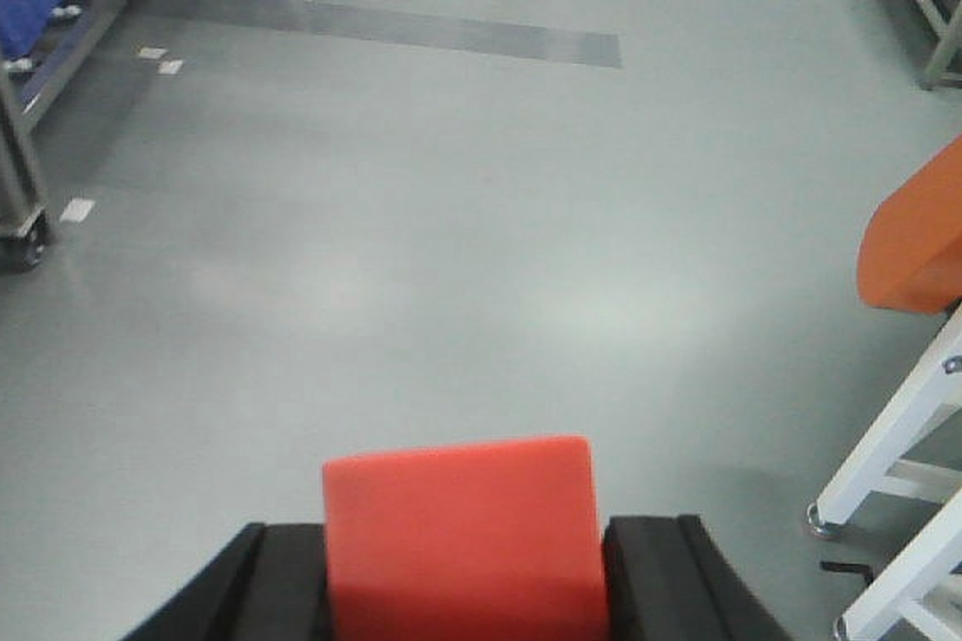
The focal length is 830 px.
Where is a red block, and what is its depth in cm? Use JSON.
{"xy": [467, 566], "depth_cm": 11.1}
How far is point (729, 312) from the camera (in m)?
1.666
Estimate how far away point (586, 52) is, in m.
2.314
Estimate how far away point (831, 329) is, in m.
1.659
